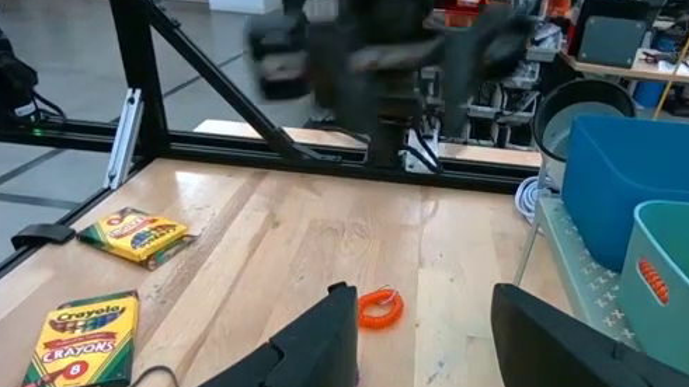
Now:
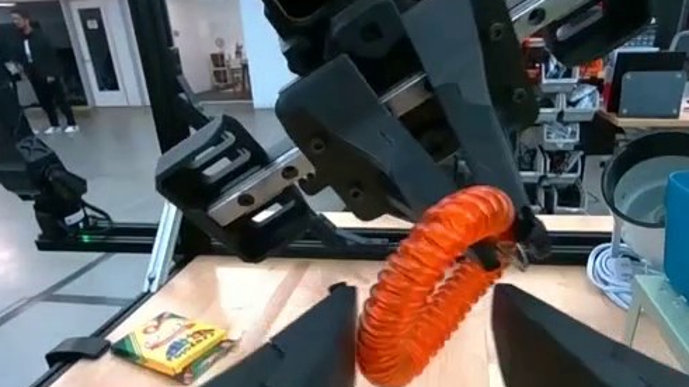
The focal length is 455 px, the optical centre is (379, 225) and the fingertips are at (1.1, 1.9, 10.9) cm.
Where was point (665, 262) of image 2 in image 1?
[563, 189]
